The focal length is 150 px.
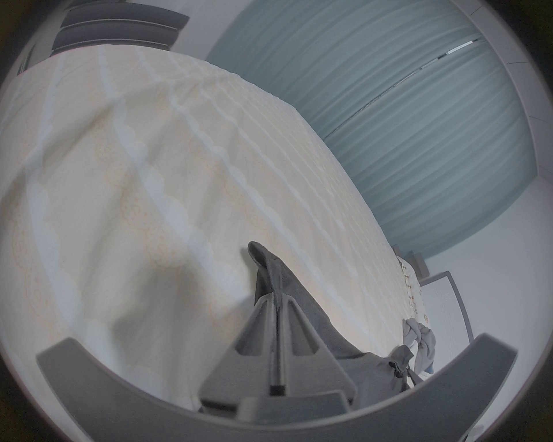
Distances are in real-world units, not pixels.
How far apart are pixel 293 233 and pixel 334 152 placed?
126.0 centimetres

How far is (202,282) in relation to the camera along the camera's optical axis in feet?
0.260

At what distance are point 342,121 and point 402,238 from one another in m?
1.313

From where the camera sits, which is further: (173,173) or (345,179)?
(345,179)

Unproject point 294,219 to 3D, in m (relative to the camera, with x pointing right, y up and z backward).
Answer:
(0.023, 0.002, -0.178)

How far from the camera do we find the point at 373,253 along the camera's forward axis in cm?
42.3

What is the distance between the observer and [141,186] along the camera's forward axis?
0.074m

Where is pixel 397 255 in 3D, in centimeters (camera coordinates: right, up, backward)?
(117.0, -33.2, -117.3)

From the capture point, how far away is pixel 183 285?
71mm

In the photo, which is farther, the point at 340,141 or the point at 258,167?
the point at 340,141

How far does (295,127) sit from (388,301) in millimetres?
644

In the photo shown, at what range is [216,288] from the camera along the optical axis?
83 mm

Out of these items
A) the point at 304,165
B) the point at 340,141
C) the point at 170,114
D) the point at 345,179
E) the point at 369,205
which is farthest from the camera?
the point at 369,205

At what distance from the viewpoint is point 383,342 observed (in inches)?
8.49

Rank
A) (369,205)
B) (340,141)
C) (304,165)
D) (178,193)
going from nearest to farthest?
1. (178,193)
2. (304,165)
3. (340,141)
4. (369,205)

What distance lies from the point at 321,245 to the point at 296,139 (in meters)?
0.313

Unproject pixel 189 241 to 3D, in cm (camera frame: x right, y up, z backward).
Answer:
(-5.3, -1.3, -8.4)

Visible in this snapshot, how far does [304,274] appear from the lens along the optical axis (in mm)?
144

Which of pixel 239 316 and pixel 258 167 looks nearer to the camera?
pixel 239 316

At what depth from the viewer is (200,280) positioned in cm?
7.9

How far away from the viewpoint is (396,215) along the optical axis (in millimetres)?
1202

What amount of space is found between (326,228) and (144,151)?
24.2cm

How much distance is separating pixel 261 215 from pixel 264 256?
48 millimetres
